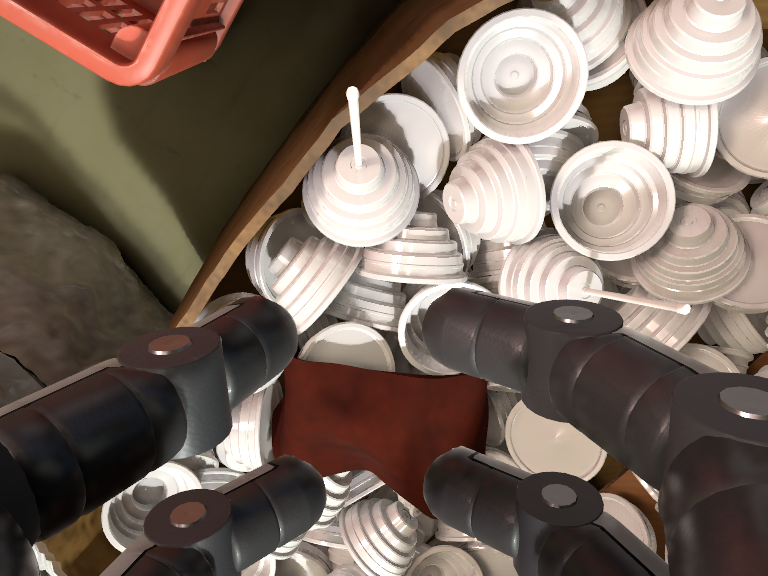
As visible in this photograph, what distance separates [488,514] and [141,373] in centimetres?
7.0

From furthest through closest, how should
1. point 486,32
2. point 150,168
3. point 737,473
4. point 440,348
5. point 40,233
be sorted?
point 150,168 > point 40,233 > point 486,32 > point 440,348 > point 737,473

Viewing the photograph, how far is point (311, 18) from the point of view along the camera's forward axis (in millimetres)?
759

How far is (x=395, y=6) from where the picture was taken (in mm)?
737

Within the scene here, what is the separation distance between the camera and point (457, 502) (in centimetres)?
12.8

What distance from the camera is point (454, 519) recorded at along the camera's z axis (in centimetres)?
12.9

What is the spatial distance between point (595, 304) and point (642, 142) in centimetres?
32.7

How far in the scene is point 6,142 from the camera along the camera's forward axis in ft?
2.640

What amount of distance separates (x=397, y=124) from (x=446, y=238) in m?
0.081

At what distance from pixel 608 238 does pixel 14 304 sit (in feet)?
1.874

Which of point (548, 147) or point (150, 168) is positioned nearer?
point (548, 147)

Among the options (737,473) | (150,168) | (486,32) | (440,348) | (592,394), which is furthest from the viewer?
(150,168)

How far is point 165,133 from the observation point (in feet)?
2.651

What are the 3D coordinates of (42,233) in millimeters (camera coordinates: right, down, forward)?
(-406, -65, 758)

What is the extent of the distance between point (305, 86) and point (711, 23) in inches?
21.33

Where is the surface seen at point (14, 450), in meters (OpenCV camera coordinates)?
(-0.045, 0.020, 0.078)

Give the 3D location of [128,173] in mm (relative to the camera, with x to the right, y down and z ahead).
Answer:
(-331, -148, 827)

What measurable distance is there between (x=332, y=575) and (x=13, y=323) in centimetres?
39.3

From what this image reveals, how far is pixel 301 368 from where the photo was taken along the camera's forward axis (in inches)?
15.89

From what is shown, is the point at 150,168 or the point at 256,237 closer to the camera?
the point at 256,237

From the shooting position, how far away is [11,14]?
286 millimetres

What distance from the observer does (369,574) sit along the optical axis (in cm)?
50.2

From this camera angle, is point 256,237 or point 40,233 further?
point 40,233
